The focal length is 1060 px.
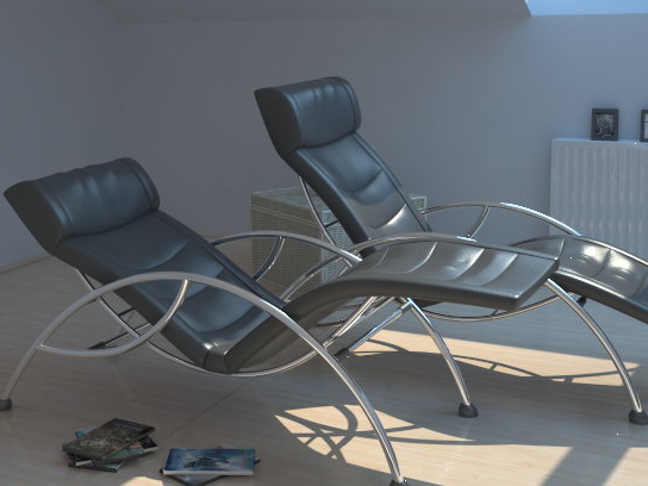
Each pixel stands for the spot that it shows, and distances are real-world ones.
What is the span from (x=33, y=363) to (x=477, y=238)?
299cm

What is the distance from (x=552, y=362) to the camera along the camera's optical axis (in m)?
4.87

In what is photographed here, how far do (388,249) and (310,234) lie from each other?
1738 millimetres

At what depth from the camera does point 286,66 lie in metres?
6.94

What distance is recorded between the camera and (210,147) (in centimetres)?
730

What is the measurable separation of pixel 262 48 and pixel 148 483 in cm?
397

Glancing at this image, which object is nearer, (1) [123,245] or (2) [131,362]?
(1) [123,245]

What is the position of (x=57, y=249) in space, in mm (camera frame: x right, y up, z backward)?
(-1030, -27, -4022)

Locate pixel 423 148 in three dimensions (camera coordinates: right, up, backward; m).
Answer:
(0.62, 0.59, -6.67)

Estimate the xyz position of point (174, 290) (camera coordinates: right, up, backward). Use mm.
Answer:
(-592, -187, -4165)

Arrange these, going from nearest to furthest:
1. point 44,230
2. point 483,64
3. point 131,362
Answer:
point 44,230
point 131,362
point 483,64

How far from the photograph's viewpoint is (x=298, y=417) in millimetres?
4220

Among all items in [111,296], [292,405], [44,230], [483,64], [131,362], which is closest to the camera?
[44,230]

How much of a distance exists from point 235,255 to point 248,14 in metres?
1.59

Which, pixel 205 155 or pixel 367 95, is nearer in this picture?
pixel 367 95

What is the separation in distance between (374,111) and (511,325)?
6.34 feet

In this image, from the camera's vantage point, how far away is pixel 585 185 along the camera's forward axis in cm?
620

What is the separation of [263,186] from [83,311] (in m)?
1.94

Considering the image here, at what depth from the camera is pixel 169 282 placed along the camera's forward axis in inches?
165

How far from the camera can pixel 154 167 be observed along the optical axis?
24.7 feet

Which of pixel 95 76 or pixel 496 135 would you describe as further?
pixel 95 76

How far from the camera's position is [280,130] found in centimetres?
460

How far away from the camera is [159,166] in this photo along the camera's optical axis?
7.51 metres
